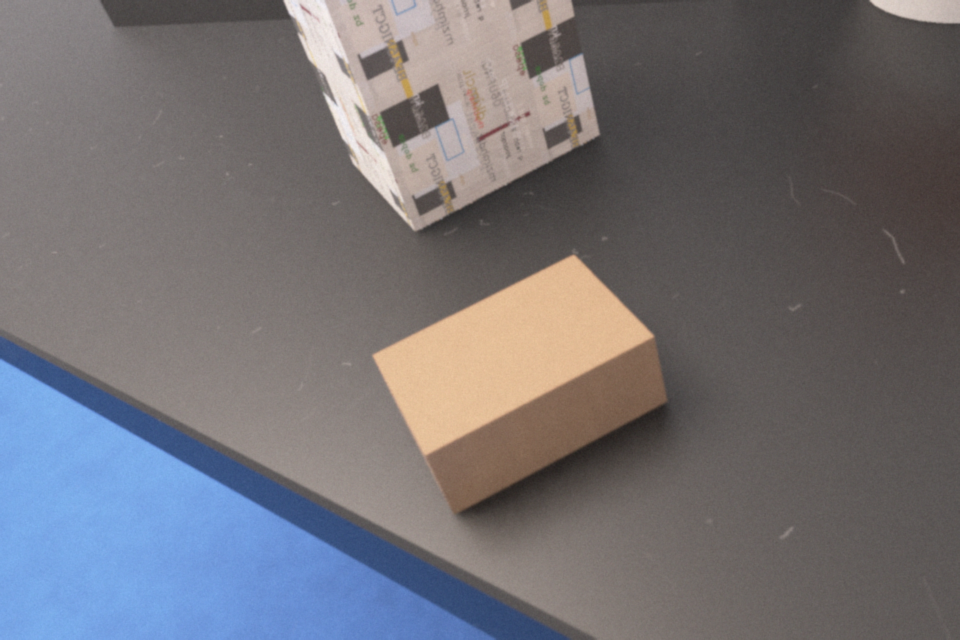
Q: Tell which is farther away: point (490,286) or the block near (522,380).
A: Point (490,286)
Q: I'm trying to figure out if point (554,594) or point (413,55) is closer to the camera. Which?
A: Point (554,594)
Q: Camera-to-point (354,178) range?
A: ~36.4 centimetres
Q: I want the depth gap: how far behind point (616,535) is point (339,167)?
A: ~16.8 centimetres
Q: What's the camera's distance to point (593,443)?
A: ~22.8 centimetres
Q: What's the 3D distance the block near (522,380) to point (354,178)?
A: ~17.4 centimetres
